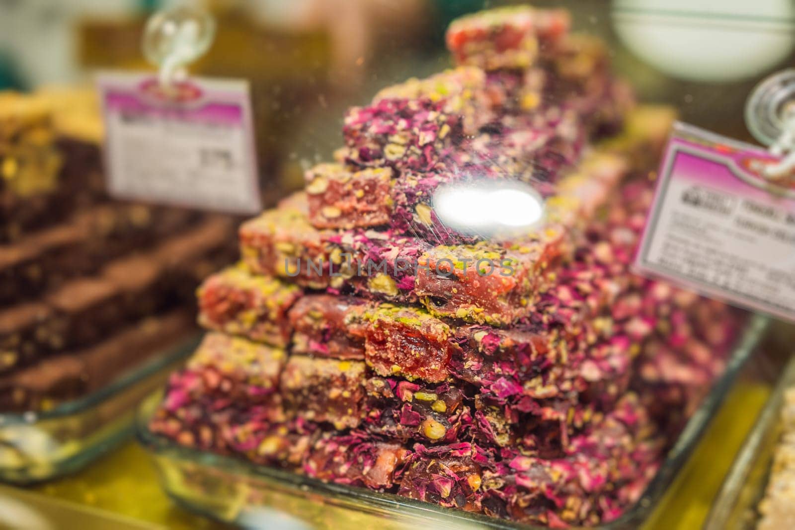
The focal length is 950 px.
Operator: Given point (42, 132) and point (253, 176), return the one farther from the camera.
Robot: Point (42, 132).
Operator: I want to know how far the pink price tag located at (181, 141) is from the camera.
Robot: 46.5 cm.
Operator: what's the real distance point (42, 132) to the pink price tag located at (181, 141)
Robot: 10.3 cm.
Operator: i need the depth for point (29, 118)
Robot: 51.0 cm.
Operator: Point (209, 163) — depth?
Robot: 45.9 cm.
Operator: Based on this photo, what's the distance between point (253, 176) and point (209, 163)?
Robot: 2.7 cm.
